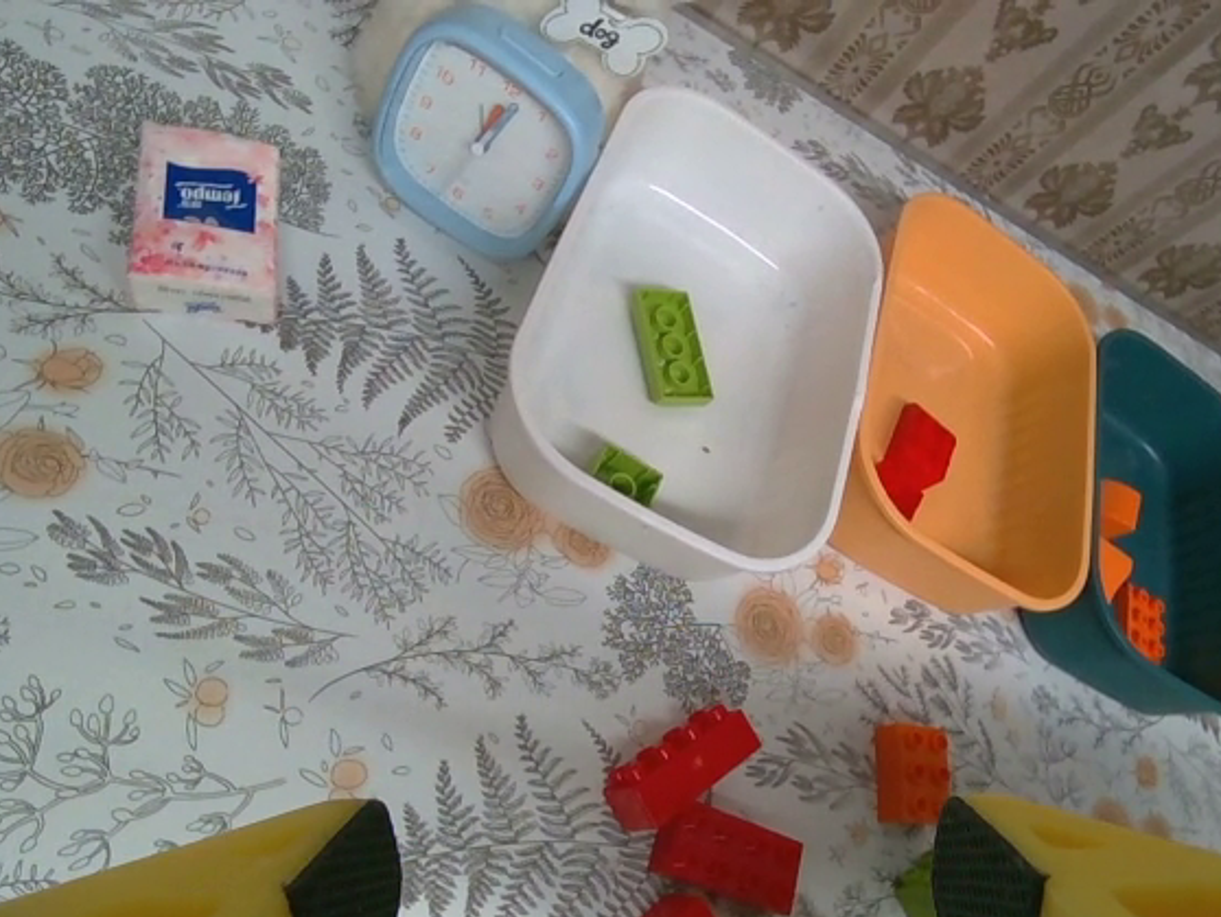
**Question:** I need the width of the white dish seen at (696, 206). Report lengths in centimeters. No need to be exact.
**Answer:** about 16 centimeters

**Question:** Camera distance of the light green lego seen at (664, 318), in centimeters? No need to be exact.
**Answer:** about 45 centimeters

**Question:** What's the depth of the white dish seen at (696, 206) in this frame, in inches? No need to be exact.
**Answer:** about 19 inches

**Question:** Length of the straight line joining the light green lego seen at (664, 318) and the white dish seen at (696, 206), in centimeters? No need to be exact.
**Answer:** about 8 centimeters

